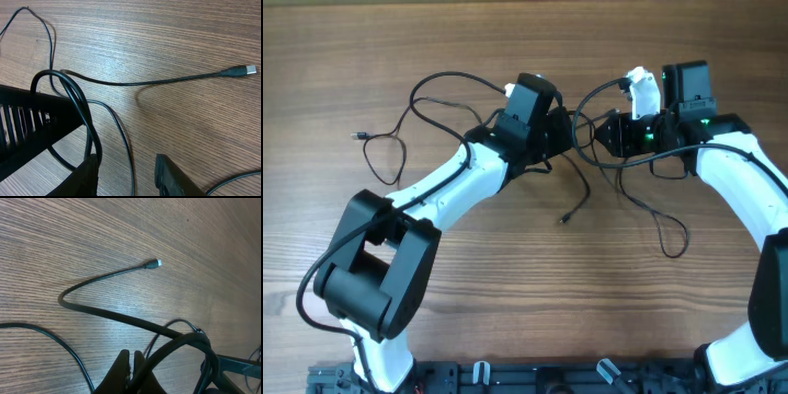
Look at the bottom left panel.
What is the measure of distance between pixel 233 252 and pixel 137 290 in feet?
0.956

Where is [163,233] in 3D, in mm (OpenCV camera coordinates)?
(45, -84, 234)

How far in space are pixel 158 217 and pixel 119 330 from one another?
150mm

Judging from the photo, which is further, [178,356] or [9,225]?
[178,356]

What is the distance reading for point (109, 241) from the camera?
18.2 centimetres

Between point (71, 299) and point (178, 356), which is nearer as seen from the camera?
point (71, 299)

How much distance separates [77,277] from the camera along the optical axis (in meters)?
0.163

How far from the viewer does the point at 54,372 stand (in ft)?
0.507

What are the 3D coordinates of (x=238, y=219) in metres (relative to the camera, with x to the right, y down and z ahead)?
(0.242, -0.172, 0.388)

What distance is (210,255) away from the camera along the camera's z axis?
12.51 inches

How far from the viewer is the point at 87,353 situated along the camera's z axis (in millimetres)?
174

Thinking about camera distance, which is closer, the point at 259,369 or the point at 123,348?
the point at 259,369

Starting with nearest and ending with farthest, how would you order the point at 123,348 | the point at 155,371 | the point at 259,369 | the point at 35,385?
the point at 259,369, the point at 35,385, the point at 123,348, the point at 155,371

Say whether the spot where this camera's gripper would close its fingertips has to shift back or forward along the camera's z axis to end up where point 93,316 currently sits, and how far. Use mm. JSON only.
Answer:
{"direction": "forward", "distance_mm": 80}

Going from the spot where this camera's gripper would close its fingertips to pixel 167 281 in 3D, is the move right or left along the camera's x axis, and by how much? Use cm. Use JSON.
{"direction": "right", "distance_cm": 5.0}

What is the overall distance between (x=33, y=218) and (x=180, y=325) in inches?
9.05

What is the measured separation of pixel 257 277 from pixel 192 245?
1.171 feet

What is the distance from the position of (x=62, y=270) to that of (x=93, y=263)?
31 millimetres

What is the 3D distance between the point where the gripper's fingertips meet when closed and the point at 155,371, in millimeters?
164

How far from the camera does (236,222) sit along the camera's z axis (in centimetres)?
38.3

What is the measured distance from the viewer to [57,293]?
15.2 centimetres

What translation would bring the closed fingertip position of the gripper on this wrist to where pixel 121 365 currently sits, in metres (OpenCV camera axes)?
(-0.004, -0.005, -0.022)

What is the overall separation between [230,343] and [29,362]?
41.1 cm

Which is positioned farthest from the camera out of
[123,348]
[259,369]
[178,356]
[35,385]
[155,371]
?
[178,356]

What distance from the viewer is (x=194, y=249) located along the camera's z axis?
0.932ft

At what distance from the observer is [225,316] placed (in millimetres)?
375

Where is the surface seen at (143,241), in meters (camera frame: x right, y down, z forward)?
(0.016, -0.066, 0.212)
